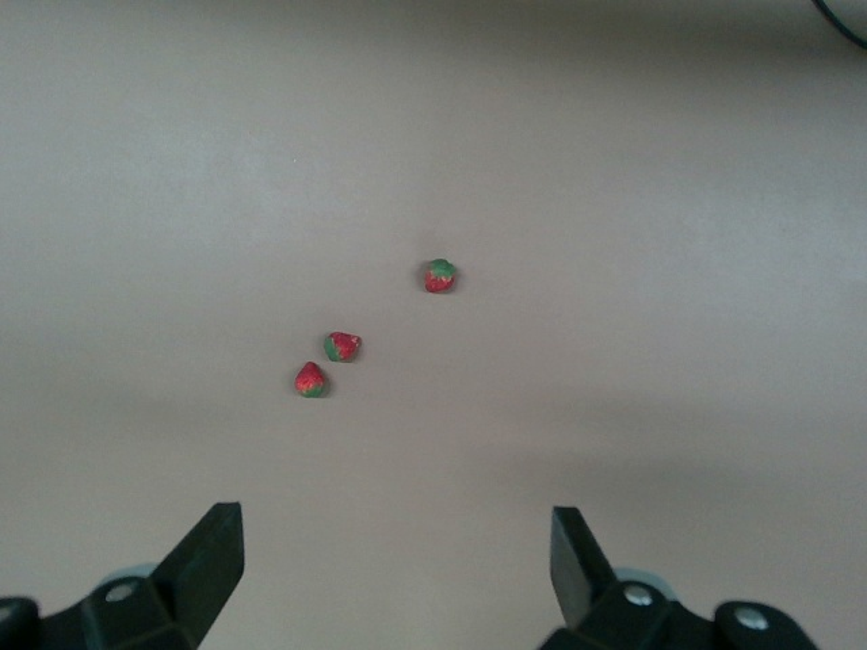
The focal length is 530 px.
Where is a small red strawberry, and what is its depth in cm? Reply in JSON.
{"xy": [312, 382], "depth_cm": 55.2}
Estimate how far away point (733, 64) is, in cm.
53.9
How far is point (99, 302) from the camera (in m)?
0.574
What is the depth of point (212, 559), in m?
0.128
